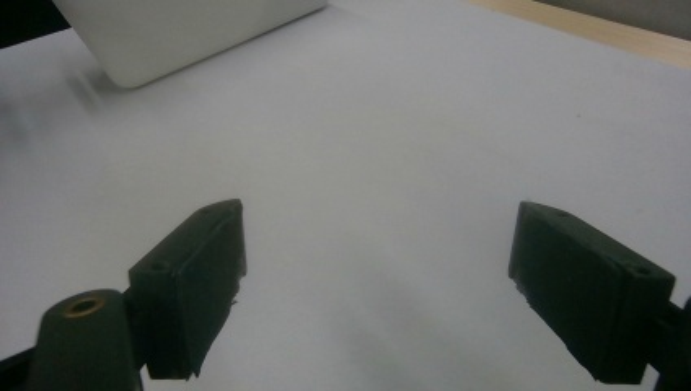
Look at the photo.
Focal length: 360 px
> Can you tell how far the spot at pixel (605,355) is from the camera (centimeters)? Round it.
About 7 centimeters from the camera.
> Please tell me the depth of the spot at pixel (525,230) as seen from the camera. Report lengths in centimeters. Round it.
Roughly 9 centimeters.
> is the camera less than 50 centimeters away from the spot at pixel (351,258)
Yes
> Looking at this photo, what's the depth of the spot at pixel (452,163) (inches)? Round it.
10 inches or so.
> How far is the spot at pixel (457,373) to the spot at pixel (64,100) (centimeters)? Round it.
Straight line: 42 centimeters.
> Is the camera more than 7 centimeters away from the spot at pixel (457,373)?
Yes
